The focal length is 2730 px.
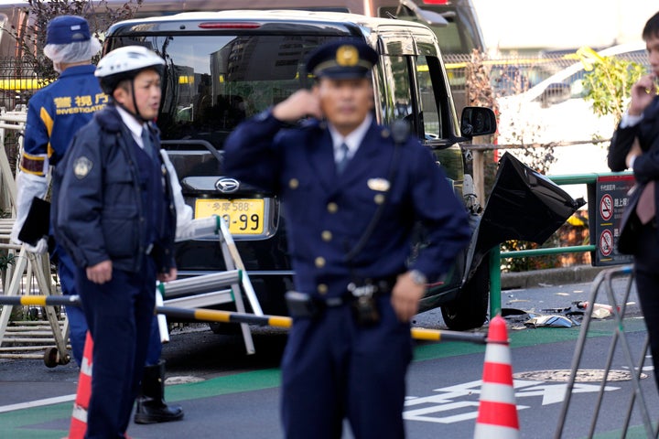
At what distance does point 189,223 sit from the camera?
12977 millimetres

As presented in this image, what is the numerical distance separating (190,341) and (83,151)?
9.14 meters

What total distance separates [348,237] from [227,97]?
882 cm

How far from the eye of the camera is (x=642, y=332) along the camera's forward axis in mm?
20875

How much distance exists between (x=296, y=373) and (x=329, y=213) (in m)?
0.53

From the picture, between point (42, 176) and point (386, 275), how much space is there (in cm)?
587

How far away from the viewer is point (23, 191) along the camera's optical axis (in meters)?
14.1

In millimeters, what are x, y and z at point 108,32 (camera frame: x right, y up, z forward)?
(-1430, 1211, 17641)

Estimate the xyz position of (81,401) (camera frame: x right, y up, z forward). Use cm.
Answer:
(-113, -83, 1241)

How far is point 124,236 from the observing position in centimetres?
1146

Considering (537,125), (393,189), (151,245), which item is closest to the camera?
(393,189)

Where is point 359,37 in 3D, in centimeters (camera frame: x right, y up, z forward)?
(19, 115, 1725)

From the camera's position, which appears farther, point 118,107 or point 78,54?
point 78,54

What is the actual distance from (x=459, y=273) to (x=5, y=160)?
341 centimetres

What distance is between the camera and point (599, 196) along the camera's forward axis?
23562mm

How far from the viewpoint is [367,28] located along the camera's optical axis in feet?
57.9

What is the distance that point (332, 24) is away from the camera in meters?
17.2

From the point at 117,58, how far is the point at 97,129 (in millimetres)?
435

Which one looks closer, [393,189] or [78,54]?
[393,189]

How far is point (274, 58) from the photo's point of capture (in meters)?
17.2

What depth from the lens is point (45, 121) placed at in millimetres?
14344

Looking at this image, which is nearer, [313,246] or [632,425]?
[313,246]

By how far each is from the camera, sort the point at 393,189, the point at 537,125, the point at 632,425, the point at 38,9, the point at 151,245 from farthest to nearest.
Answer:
1. the point at 537,125
2. the point at 38,9
3. the point at 632,425
4. the point at 151,245
5. the point at 393,189
